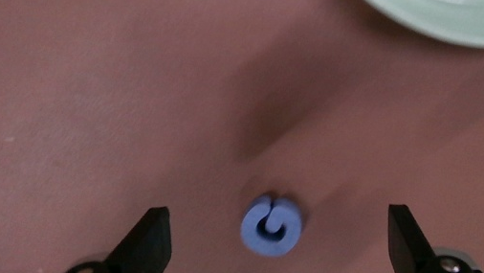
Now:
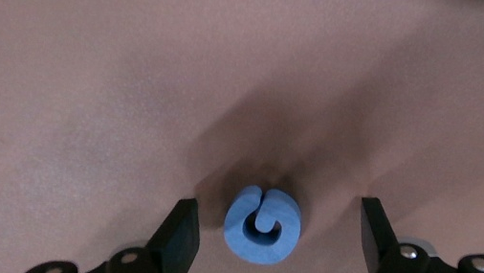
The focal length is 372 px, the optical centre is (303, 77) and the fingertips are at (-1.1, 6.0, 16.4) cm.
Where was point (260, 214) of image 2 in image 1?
[270, 218]
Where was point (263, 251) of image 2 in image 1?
[271, 247]
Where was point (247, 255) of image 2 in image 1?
[258, 249]
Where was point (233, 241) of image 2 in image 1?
[248, 239]
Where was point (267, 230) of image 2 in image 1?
[275, 230]
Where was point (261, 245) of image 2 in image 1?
[270, 242]
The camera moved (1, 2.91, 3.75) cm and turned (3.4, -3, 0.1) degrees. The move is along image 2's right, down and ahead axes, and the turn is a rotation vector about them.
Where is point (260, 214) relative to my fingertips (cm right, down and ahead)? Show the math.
In image 1: (270, 218)
Lens distortion: small
With the camera's turn undone = (270, 218) rotated by (-3.4, 3, -0.1) degrees = (289, 243)
Disparity in x = 289 - 260 = 29 px
Pixels from centre = 289 - 303 = -14 px
Depth = (focal length · move right - pixels from centre · move ahead) / disparity = (372 · 1 - (-14) · 3.75) / 29 = (372 - (-52.5)) / 29 = 424.5 / 29 = 14.6 cm
Right of the camera = (x - centre x) · depth / focal length = (260 - 303) · 14.6 / 372 = -1.7 cm
Down from the camera = (y - centre y) · depth / focal length = (214 - 77) · 14.6 / 372 = 5.4 cm
From the fingertips = (right, down, depth) - fingertips = (-1.7, 5.4, 14.6) - (-1.1, 6.0, 16.4) = (-0.6, -0.6, -1.8) cm
Is that point where the fingertips would close? yes
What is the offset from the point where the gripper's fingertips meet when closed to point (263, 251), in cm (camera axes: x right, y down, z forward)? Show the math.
In image 1: (271, 247)
Lens distortion: small
With the camera's turn undone = (271, 247) rotated by (-3.4, 3, -0.1) degrees = (290, 274)
Disparity in x = 290 - 263 = 27 px
Pixels from centre = 290 - 303 = -13 px
Depth = (focal length · move right - pixels from centre · move ahead) / disparity = (372 · 1 - (-13) · 3.75) / 27 = (372 - (-48.75)) / 27 = 420.75 / 27 = 15.6 cm
Right of the camera = (x - centre x) · depth / focal length = (263 - 303) · 15.6 / 372 = -1.7 cm
Down from the camera = (y - centre y) · depth / focal length = (251 - 77) · 15.6 / 372 = 7.3 cm
From the fingertips = (right, down, depth) - fingertips = (-1.7, 7.3, 15.6) - (-1.1, 6.0, 16.4) = (-0.6, 1.3, -0.8) cm
Is that point where the fingertips would close? maybe
